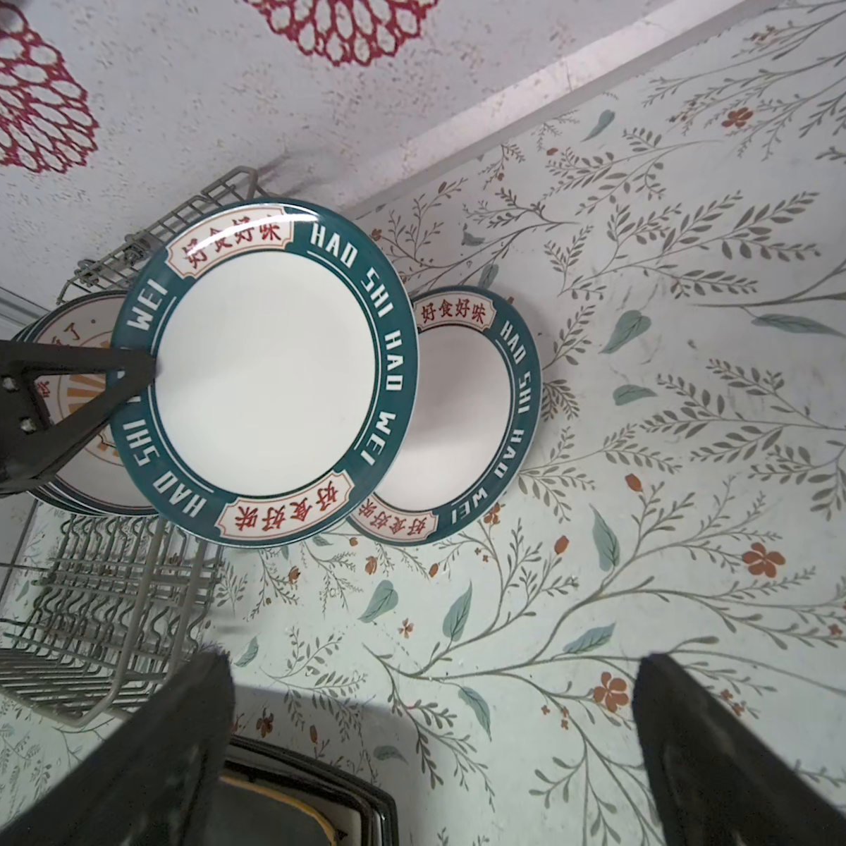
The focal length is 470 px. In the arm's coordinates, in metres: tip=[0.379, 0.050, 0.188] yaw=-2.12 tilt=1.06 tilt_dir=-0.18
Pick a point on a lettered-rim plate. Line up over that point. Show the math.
Lettered-rim plate: at (295, 227)
Where the gripper would land: (629, 677)
Error right in the image ≈ -0.110 m
Error up in the image ≈ 0.213 m
Image right, in the arm's axes = (cos(yaw), sin(yaw)) = (cos(-2.12), sin(-2.12)) = (-0.522, -0.853)
Image up, in the arm's axes = (-sin(yaw), cos(yaw)) = (0.853, -0.522)
Move = error right * image right + error up * image up = -0.110 * (-0.522, -0.853) + 0.213 * (0.853, -0.522) = (0.239, -0.017) m
New position = tip + move = (0.379, 0.050) + (0.239, -0.017) = (0.618, 0.033) m
Distance to move = sqrt(0.239^2 + (-0.017)^2) = 0.240 m
Lined up before the move (within 0.02 m)? 0.240 >= 0.02, so no
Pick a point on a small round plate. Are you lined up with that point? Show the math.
Small round plate: at (94, 483)
Where the gripper would land: (629, 677)
Error right in the image ≈ -0.354 m
Error up in the image ≈ 0.128 m
Image right, in the arm's axes = (cos(yaw), sin(yaw)) = (cos(-2.12), sin(-2.12)) = (-0.522, -0.853)
Image up, in the arm's axes = (-sin(yaw), cos(yaw)) = (0.853, -0.522)
Move = error right * image right + error up * image up = -0.354 * (-0.522, -0.853) + 0.128 * (0.853, -0.522) = (0.294, 0.235) m
New position = tip + move = (0.379, 0.050) + (0.294, 0.235) = (0.673, 0.285) m
Distance to move = sqrt(0.294^2 + 0.235^2) = 0.376 m
Lined up (within 0.02 m)? 0.376 >= 0.02, so no
